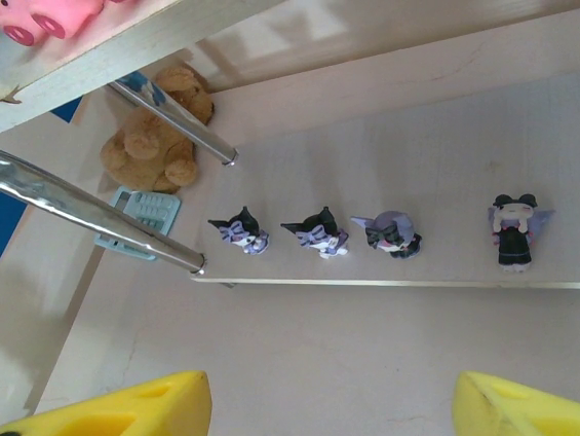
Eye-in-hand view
> Keeping the dark purple-and-white figurine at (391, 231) where it is, which way must the pink pig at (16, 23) be moved to reach it, right or left?
Right
> With respect to the picture, does the pink pig head down or up to reach the dark purple-and-white figurine?
Down
> camera-relative depth of the pink pig versus the dark purple-and-white figurine: closer or farther?
Closer
